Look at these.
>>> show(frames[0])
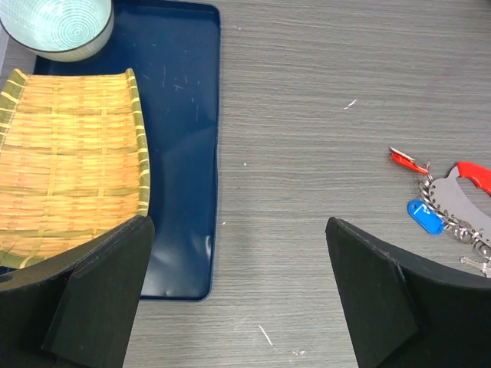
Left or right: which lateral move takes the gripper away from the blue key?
left
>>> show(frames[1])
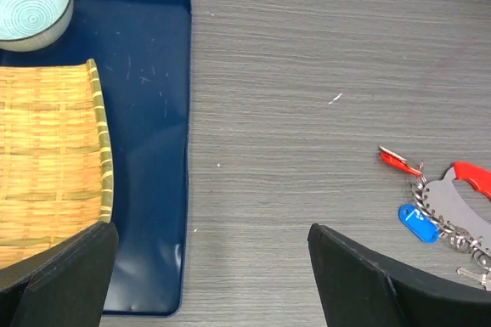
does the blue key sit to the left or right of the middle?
right
